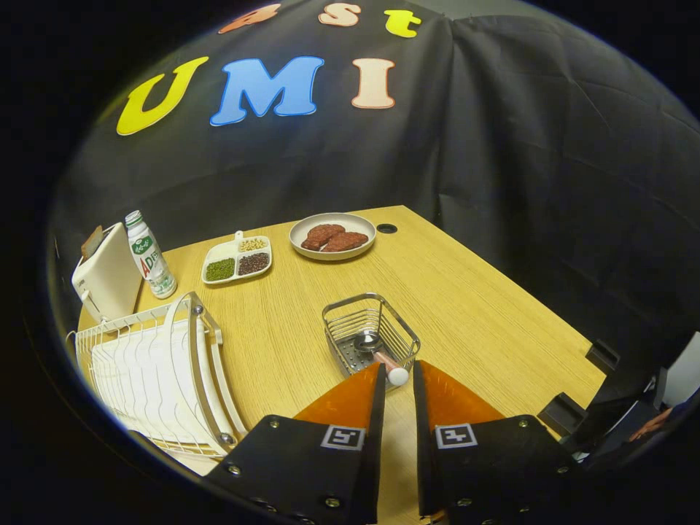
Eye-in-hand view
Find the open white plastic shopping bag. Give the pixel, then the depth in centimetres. Not in frame
